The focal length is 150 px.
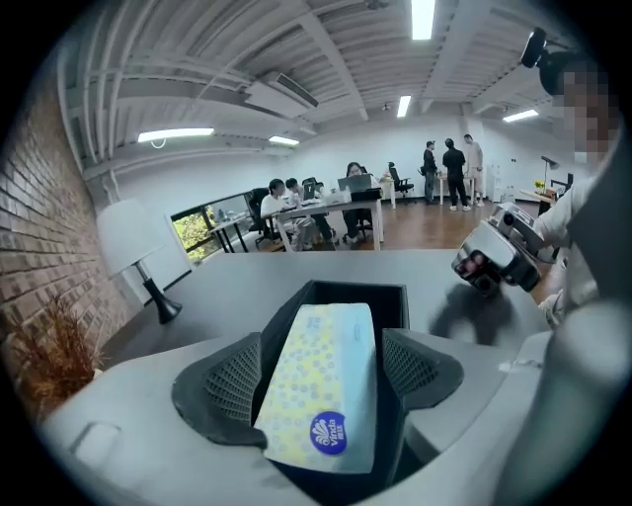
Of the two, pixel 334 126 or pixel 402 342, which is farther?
pixel 334 126

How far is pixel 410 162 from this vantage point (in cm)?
332.1

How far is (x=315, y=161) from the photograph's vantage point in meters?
4.134

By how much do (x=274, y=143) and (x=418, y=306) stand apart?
16.713 ft

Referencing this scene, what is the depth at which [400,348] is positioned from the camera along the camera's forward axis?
69 mm

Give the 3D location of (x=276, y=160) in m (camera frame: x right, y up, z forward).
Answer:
(-1.489, 3.160, 4.457)

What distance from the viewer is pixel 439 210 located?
266.3 cm

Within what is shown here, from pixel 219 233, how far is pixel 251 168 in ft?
7.121

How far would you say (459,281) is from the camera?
0.775 ft

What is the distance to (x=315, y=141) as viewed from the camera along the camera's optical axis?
384.7 centimetres

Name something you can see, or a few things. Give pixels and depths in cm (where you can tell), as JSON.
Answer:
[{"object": "pack", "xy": [320, 375], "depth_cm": 8.6}, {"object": "round blue label", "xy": [327, 433]}]

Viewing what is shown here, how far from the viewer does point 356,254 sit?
0.440 metres

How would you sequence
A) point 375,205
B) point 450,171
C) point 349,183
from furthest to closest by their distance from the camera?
1. point 450,171
2. point 349,183
3. point 375,205

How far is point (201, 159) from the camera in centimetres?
262.1

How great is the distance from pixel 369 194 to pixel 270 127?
358.6 cm

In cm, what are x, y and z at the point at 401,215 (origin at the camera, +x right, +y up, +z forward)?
(167.1, 79.8, 285.4)

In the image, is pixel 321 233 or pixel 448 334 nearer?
pixel 448 334

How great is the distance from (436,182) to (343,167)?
2.638 m
